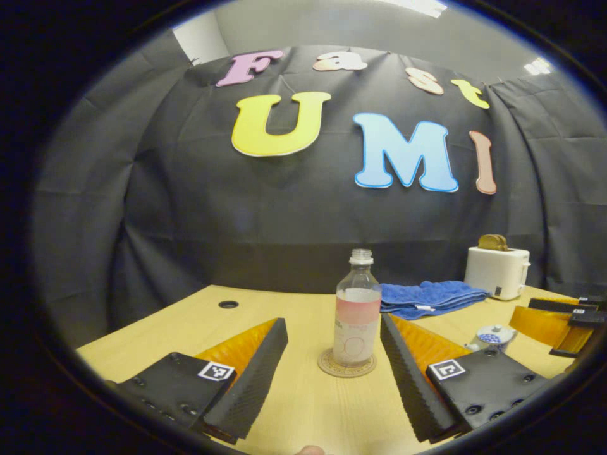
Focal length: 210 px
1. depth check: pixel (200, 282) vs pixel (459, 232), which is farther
I'd go with pixel (200, 282).
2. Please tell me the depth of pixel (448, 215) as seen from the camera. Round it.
21 inches, roughly.
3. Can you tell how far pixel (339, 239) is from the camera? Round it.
23 inches, roughly.
